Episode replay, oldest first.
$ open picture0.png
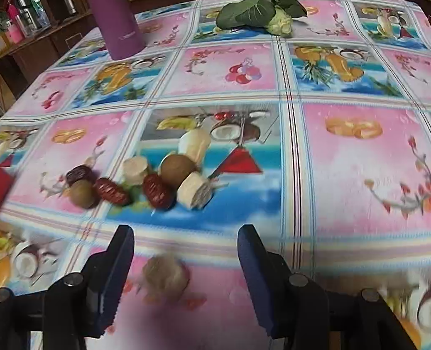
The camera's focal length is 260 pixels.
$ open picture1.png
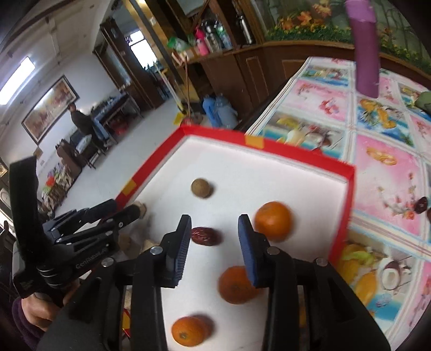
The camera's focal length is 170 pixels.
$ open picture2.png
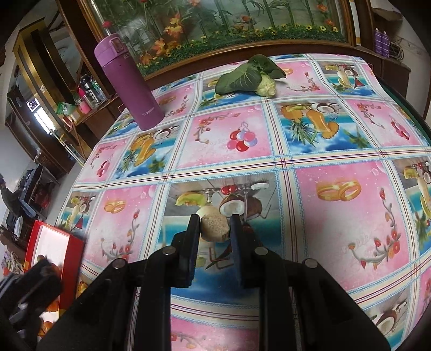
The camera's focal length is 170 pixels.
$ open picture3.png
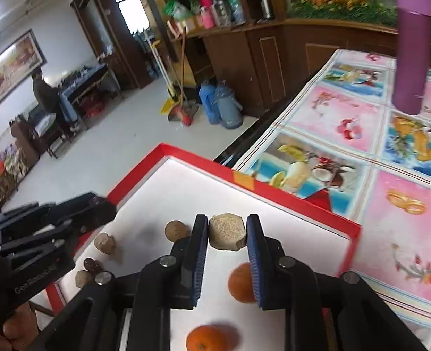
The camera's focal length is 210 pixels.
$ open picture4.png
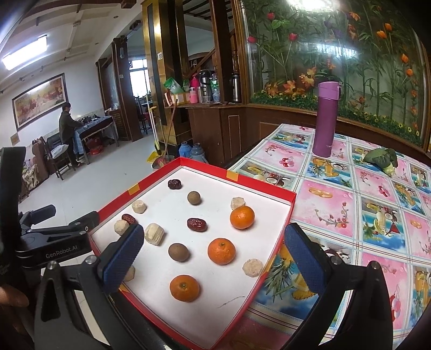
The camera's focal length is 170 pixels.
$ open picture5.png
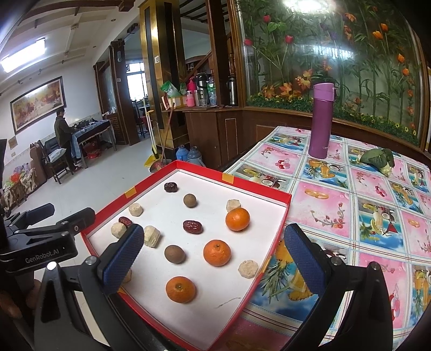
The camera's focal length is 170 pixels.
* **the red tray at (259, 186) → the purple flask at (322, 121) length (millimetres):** 287
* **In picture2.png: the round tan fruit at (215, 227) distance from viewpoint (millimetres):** 119
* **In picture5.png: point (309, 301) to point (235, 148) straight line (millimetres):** 1562
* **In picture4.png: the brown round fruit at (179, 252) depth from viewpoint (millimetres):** 182
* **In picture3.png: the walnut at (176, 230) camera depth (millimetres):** 198
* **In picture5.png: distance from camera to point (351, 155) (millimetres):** 411
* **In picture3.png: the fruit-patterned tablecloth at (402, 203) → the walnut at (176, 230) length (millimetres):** 239
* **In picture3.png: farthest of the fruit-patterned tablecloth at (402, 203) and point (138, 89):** point (138, 89)
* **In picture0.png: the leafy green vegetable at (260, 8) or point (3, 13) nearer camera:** leafy green vegetable at (260, 8)
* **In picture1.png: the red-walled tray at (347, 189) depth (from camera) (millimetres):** 129
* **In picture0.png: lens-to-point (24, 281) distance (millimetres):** 143
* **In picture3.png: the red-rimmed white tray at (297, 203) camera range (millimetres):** 180
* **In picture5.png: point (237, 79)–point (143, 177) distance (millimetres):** 1583
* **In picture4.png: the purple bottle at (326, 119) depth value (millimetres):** 356
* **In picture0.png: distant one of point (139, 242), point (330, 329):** point (139, 242)
